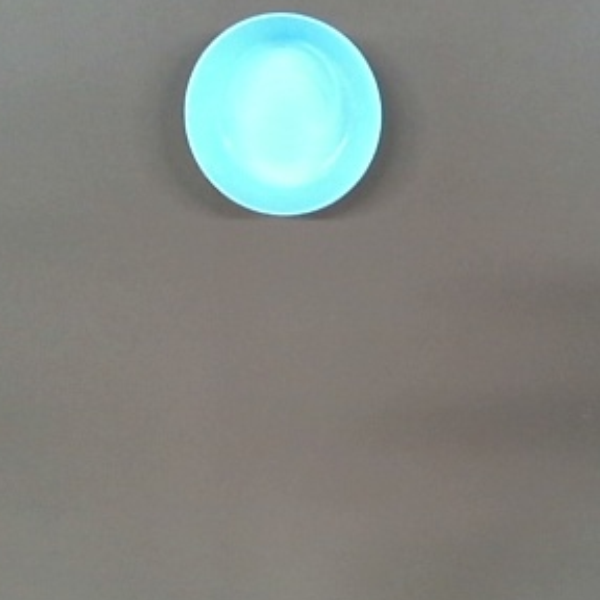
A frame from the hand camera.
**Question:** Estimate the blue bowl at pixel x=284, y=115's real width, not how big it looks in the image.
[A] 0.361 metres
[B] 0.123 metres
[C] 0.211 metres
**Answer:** [B] 0.123 metres

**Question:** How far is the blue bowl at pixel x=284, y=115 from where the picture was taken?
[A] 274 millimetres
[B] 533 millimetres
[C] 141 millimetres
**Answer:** [B] 533 millimetres

